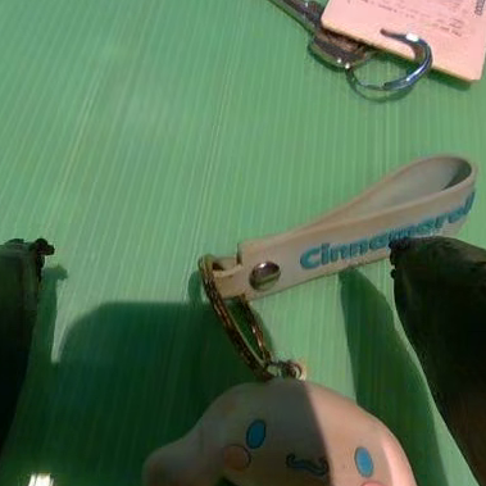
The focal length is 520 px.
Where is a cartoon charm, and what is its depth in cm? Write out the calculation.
Location: (276, 459)
Endpoints: (162, 446), (400, 446)
Apparent size = 400 - 162 = 238 px
Physical size ~ 4.1 cm
Distance from the camera = focal length * physical size / apparent size = 520 * 4.1 / 238 = 9.0 cm
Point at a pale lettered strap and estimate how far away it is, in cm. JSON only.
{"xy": [367, 228], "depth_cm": 11.4}
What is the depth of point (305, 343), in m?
0.109
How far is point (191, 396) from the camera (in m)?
0.106
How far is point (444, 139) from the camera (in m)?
0.136
